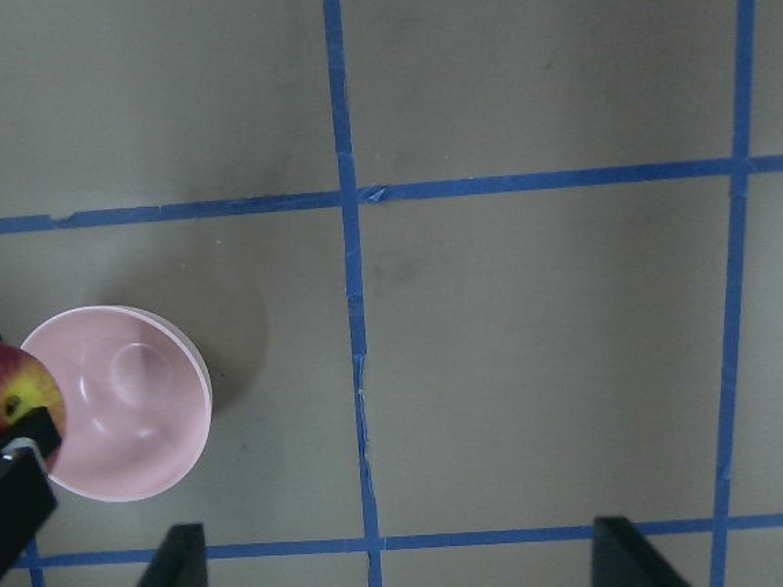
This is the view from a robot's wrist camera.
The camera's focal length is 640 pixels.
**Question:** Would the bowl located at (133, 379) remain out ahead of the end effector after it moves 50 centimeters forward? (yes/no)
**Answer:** no

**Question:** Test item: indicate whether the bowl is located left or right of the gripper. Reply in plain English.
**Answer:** Left, that's it.

